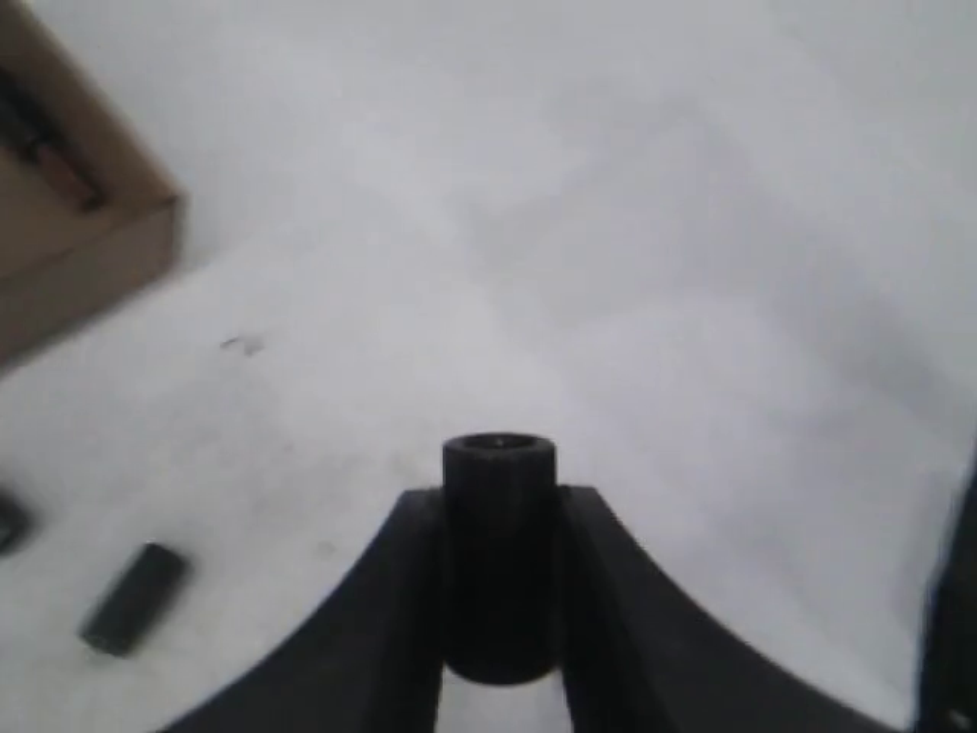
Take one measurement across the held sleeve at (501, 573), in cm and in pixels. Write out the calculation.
Physical size ~ 3.8 cm
Opposite edges: (501, 432), (501, 684)
Size in the image = 684 - 432 = 252 px
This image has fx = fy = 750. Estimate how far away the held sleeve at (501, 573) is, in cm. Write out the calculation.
Distance = focal length * physical size / size in the image = 750 * 3.8 / 252 = 11.3 cm
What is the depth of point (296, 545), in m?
0.28
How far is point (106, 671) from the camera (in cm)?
24.3
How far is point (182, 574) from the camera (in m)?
0.26
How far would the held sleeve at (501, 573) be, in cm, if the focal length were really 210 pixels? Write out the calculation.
Distance = focal length * physical size / size in the image = 210 * 3.8 / 252 = 3.2 cm
